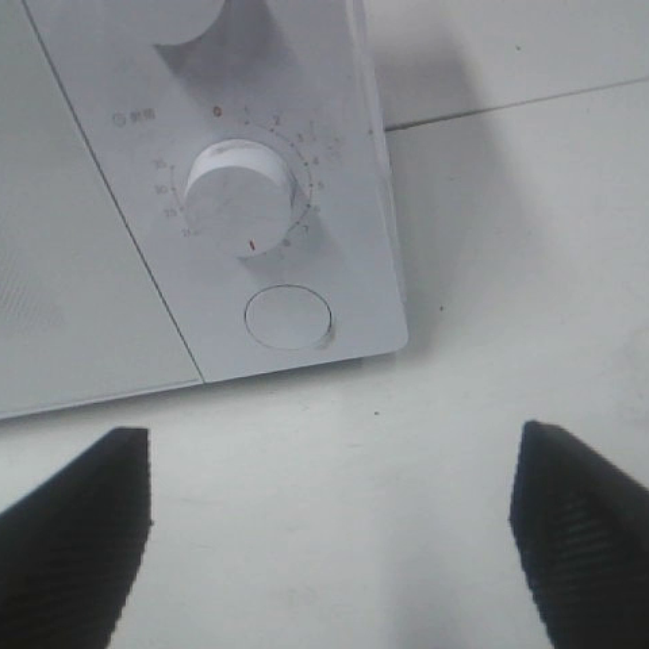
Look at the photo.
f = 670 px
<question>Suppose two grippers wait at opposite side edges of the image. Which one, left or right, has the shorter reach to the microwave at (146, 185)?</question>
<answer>Left</answer>
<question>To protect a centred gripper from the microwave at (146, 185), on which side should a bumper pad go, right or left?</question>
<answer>Left</answer>
